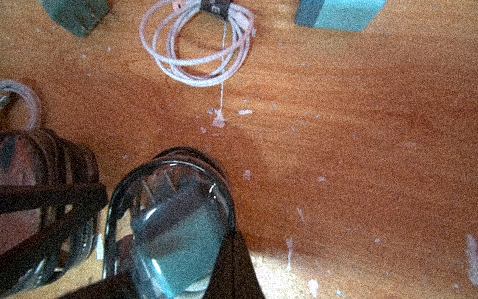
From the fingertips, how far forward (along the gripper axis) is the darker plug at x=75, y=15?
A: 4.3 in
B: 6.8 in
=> A
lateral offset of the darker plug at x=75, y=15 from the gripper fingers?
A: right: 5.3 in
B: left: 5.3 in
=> B
